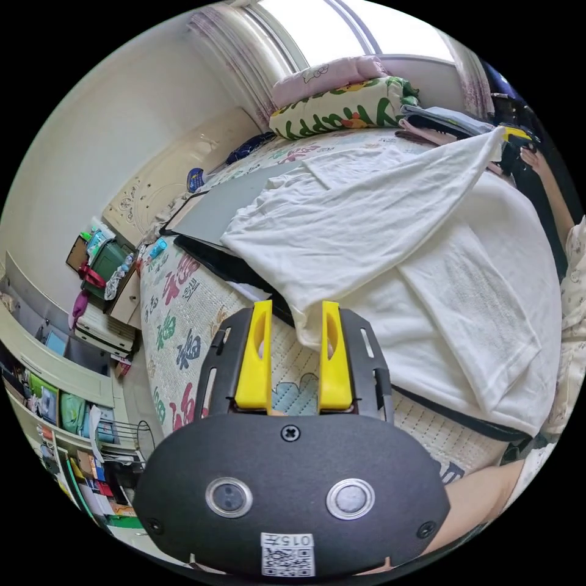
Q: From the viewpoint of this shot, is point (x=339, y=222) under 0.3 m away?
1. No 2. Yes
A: 1.
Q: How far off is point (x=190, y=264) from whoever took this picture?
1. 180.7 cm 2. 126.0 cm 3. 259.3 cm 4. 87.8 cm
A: 4.
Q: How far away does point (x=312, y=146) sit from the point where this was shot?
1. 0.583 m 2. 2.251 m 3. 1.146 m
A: 3.
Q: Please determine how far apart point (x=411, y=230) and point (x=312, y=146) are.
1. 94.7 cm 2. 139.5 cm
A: 2.
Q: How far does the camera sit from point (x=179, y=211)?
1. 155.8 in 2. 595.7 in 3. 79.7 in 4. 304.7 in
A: 3.
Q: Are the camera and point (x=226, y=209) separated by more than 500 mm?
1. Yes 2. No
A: 1.
